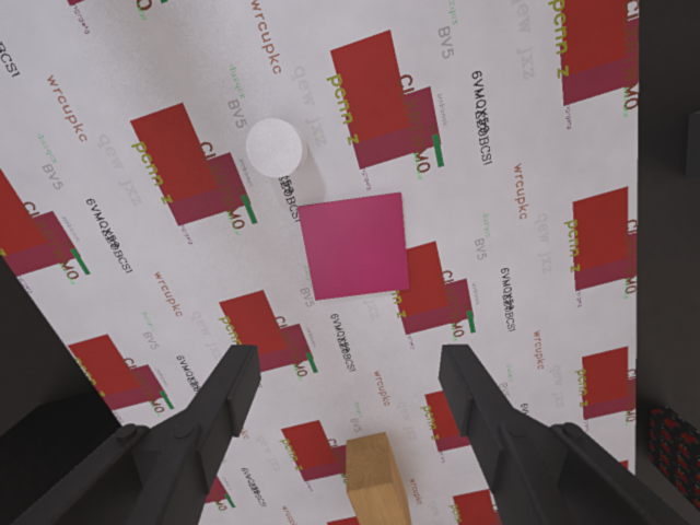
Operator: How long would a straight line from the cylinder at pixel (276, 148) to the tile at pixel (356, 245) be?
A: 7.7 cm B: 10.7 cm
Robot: B
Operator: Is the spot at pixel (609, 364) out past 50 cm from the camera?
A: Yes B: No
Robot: B
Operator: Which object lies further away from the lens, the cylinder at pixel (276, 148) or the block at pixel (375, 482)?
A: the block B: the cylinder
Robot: A
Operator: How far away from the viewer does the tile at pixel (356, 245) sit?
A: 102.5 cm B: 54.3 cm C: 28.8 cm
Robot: C
